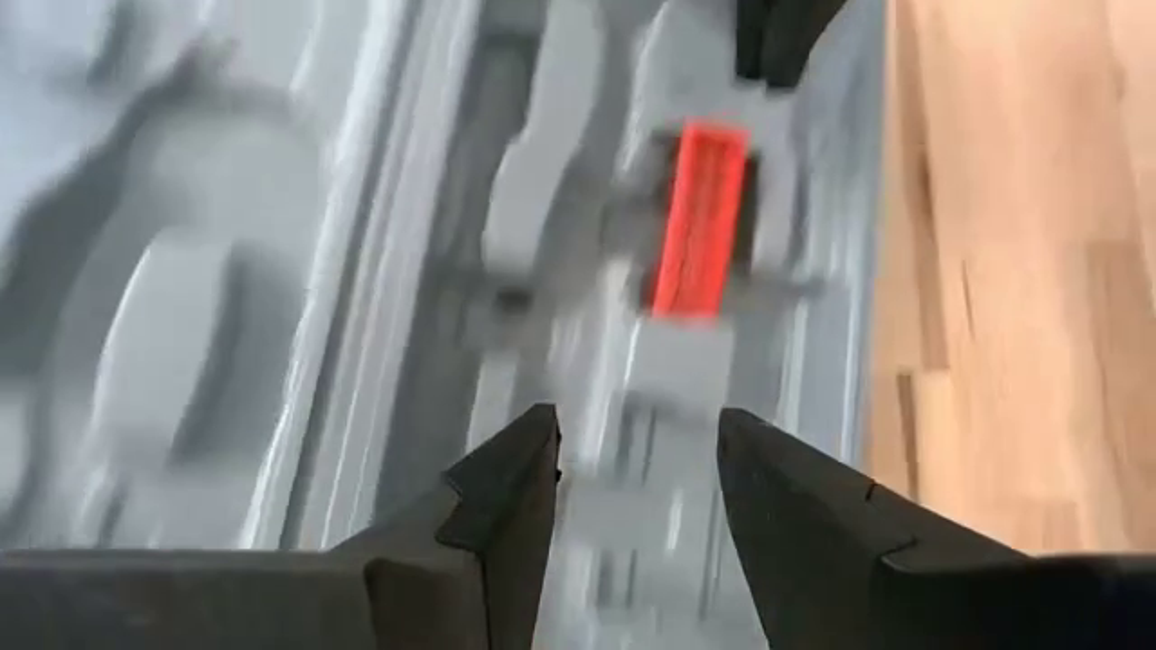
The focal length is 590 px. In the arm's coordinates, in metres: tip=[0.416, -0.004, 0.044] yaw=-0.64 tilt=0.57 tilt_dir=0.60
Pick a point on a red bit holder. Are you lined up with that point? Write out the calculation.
Red bit holder: at (712, 145)
Going straight down, the gripper lands at: (587, 435)
Gap right in the picture: about 0.034 m
Gap up in the picture: about 0.080 m
Picture right, in the arm's axes = (cos(yaw), sin(yaw)) = (cos(-0.64), sin(-0.64)) = (0.802, -0.597)
Picture up, in the arm's axes = (-sin(yaw), cos(yaw)) = (0.597, 0.802)
Move = gap right * picture right + gap up * picture up = 0.034 * (0.802, -0.597) + 0.080 * (0.597, 0.802) = (0.075, 0.044) m
New position = tip + move = (0.416, -0.004) + (0.075, 0.044) = (0.491, 0.040) m
Distance to move = sqrt(0.075^2 + 0.044^2) = 0.087 m
Lined up (within 0.02 m)? 0.087 >= 0.02, so no
